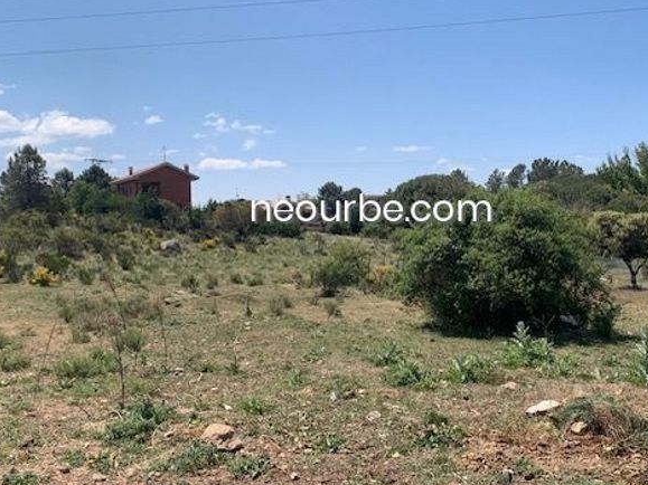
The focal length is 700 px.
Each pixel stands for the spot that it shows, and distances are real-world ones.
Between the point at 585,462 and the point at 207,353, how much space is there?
21.3 feet

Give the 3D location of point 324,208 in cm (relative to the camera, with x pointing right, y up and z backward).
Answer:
(3, 243, -4999)

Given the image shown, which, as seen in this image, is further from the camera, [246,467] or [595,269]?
[595,269]

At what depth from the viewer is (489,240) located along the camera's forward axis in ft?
45.4

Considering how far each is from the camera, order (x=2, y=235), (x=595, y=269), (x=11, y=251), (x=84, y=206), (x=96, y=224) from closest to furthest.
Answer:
(x=595, y=269) → (x=11, y=251) → (x=2, y=235) → (x=96, y=224) → (x=84, y=206)

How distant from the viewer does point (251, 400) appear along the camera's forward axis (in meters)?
6.87

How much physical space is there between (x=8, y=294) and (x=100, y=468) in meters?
15.3

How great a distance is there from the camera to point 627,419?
5.11 metres

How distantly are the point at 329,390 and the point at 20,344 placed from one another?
5.91 m

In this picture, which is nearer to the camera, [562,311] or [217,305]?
[562,311]

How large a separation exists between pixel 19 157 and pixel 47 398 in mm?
46725

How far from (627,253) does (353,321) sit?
20.7 meters

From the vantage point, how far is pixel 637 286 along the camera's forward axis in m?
26.0

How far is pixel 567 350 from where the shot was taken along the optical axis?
1111 cm

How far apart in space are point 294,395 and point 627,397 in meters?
3.25

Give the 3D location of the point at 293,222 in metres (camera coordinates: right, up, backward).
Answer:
(-1.95, 1.29, -46.42)

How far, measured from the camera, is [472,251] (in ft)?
45.5

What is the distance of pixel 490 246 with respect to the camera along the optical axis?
45.1 feet

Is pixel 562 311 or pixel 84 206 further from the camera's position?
pixel 84 206

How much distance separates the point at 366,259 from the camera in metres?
23.3

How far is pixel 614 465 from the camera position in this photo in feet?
15.3

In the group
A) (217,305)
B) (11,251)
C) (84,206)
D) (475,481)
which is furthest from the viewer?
(84,206)

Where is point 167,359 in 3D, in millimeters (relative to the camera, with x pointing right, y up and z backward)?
(-2094, -1567, -9668)
